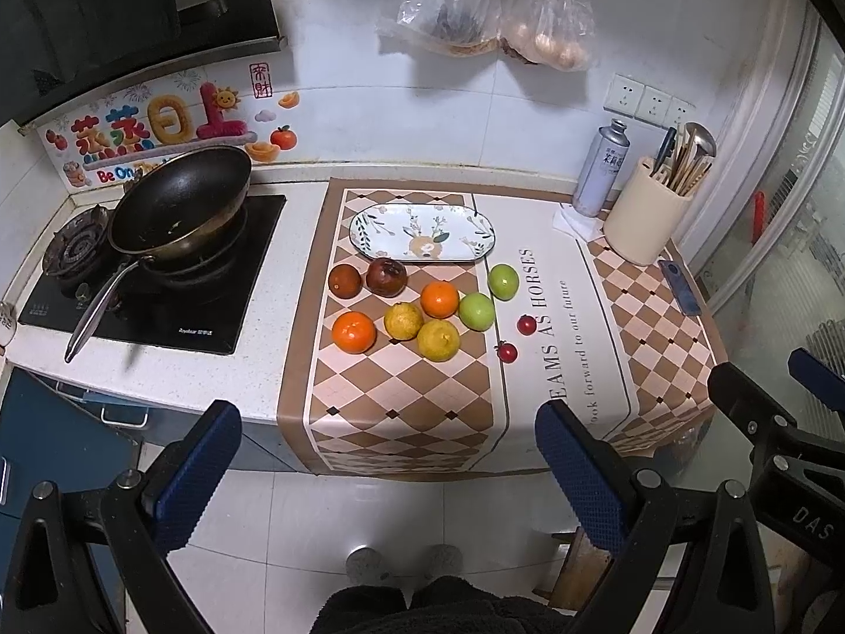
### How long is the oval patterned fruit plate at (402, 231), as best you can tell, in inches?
Roughly 11.1 in

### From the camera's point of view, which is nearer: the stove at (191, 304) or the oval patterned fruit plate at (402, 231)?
The stove

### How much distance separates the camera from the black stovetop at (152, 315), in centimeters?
Roughly 57.4 cm

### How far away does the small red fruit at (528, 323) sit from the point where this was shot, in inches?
Roughly 21.8 in

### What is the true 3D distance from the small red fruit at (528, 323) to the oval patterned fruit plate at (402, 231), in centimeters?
Roughly 30.1 cm

